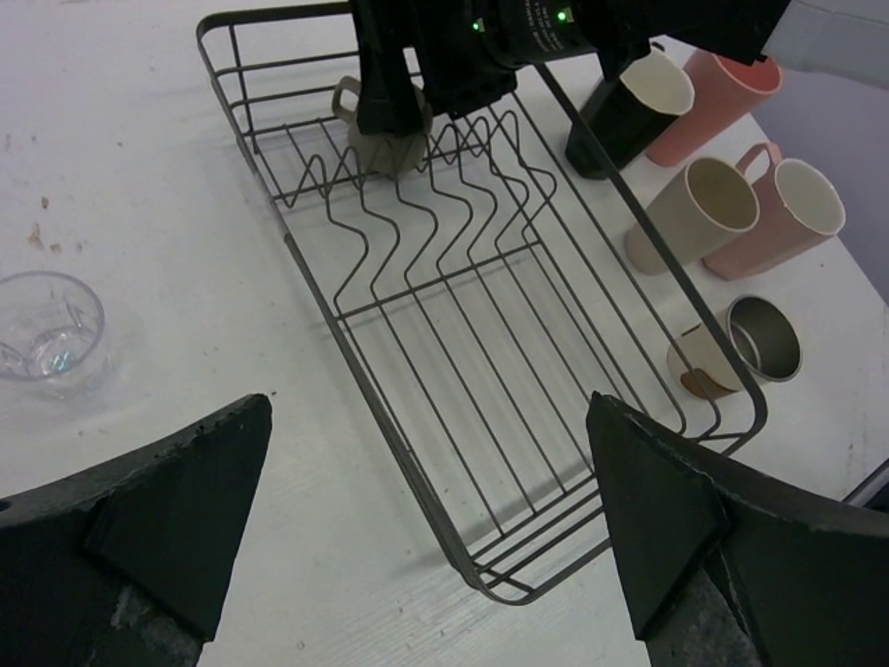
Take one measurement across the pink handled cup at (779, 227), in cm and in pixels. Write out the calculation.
Physical size ≈ 10.8 cm
Edge pixels: (759, 272), (809, 165)
Size in pixels = sqrt((809 - 759)^2 + (272 - 165)^2) = 118 px
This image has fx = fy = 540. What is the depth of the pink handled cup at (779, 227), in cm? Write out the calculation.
Depth = focal length * physical size / size in pixels = 540 * 10.8 / 118 = 49.4 cm
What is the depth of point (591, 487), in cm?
43.4
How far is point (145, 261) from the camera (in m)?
0.384
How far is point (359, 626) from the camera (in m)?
0.345
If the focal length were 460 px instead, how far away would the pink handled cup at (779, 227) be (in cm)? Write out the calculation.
Depth = focal length * physical size / size in pixels = 460 * 10.8 / 118 = 42.1 cm
